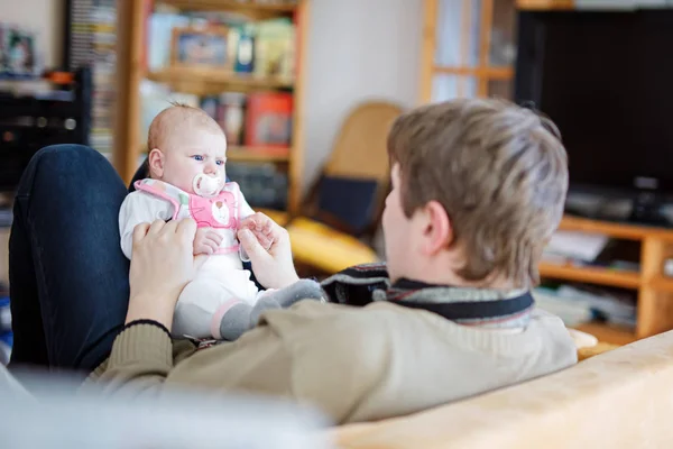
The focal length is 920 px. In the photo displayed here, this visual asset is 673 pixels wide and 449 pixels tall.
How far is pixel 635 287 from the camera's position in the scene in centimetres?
392

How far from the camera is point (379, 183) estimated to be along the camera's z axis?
15.1 ft

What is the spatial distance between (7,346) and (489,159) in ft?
8.15

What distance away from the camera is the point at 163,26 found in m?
4.60

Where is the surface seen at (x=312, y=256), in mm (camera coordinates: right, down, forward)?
(-105, 139, 4000)

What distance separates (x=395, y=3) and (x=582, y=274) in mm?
1987

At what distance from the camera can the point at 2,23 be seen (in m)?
4.36

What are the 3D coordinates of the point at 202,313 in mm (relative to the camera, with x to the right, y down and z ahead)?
(-181, 120, 1239)

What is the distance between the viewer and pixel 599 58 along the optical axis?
12.8 ft

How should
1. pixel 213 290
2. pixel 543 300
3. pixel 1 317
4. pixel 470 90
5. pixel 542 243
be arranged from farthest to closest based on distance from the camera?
1. pixel 470 90
2. pixel 543 300
3. pixel 1 317
4. pixel 213 290
5. pixel 542 243

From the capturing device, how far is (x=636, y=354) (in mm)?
1062

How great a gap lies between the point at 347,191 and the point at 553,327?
11.6 ft

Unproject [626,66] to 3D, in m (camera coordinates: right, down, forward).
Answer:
(1.22, -0.66, 3.85)

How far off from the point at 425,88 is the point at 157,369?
354 centimetres

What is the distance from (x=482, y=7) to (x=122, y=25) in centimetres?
178

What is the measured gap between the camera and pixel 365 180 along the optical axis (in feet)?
15.2

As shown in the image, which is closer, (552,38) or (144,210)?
(144,210)

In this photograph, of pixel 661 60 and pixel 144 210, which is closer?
pixel 144 210

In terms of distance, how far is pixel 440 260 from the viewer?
99 centimetres

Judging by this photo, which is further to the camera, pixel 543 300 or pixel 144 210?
pixel 543 300

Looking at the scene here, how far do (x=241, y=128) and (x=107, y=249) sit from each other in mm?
3579

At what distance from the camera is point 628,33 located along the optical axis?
3824mm

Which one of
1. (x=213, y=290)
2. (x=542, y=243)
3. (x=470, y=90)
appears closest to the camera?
(x=542, y=243)
